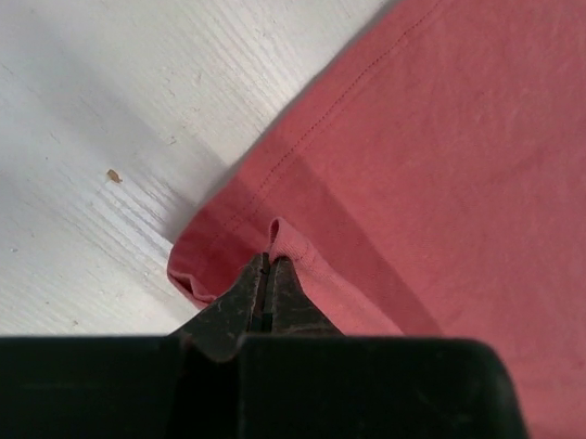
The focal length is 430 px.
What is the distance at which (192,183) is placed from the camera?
0.197 meters

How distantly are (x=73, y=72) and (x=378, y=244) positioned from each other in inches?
6.89

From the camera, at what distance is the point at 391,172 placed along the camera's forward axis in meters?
0.230

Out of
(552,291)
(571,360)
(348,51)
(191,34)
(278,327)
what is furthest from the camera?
(571,360)

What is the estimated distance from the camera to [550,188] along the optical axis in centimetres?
27.5

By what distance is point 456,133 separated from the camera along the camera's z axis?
23.3 centimetres

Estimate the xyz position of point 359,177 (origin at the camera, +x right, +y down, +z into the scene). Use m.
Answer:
(0.035, -0.022, 0.224)

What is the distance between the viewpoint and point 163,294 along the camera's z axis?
0.216 m

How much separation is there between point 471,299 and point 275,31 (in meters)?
0.222

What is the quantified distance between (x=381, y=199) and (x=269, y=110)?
8.2 cm

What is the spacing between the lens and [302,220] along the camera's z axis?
0.225 meters

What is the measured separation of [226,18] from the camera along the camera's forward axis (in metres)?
0.172

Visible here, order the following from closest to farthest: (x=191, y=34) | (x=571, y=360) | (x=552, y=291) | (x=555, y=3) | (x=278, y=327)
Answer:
1. (x=278, y=327)
2. (x=191, y=34)
3. (x=555, y=3)
4. (x=552, y=291)
5. (x=571, y=360)

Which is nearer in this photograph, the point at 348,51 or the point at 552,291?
the point at 348,51

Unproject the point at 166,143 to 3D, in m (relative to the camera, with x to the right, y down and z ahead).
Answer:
(-0.055, -0.033, 0.186)

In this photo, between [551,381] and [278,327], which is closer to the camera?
[278,327]

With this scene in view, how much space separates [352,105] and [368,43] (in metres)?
0.029

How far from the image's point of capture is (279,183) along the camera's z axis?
211mm

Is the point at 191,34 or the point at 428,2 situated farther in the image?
the point at 428,2

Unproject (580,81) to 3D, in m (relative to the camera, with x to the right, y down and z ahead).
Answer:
(0.166, -0.080, 0.246)

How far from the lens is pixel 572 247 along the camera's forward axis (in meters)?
0.310

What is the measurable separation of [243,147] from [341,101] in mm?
52

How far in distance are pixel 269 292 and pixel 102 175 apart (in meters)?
0.113
